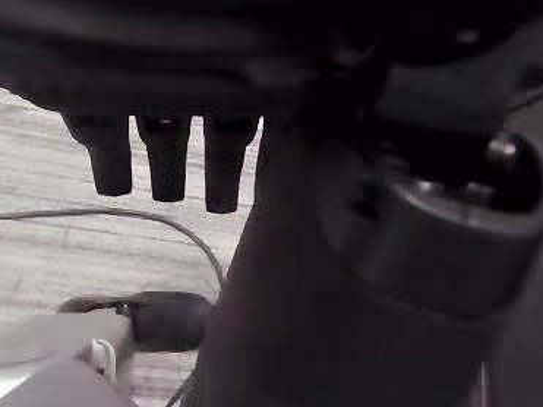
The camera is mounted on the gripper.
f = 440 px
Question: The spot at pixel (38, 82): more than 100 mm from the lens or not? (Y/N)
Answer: N

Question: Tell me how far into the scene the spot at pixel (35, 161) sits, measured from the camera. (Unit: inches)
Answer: Maybe 21.4 in.

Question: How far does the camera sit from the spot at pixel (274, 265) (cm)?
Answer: It's roughly 7.3 cm from the lens.

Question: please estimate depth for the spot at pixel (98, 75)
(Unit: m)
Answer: 0.058 m or so.

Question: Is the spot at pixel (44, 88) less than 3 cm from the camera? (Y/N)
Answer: N

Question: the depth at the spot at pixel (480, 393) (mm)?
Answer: The spot at pixel (480, 393) sits about 447 mm away.

